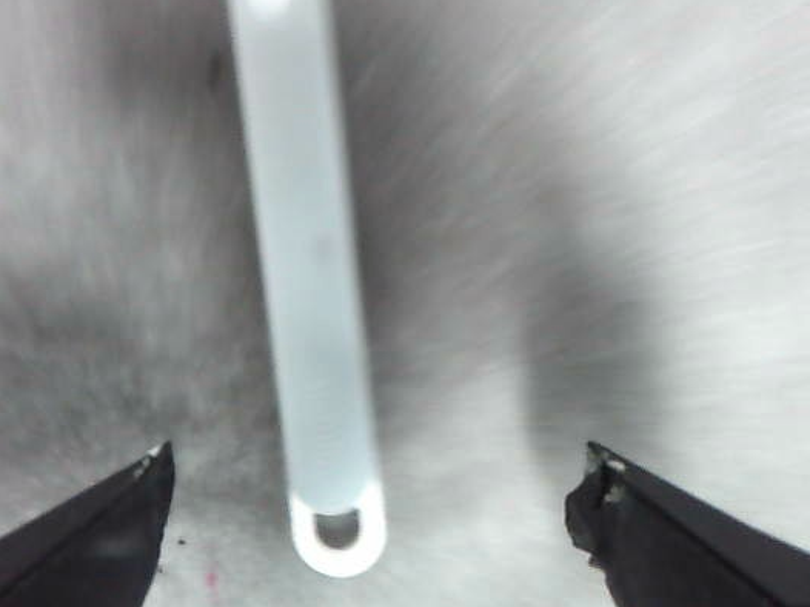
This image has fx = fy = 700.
Q1. 0.9 in forward along the gripper axis — would that still leave it short of the handle? Answer yes or no.
A1. Yes.

Q2. image from the wrist: is it up or down to get on the handle
A2. up

Q3. Identify whether the handle is left or right of the gripper in the image.
A3. left

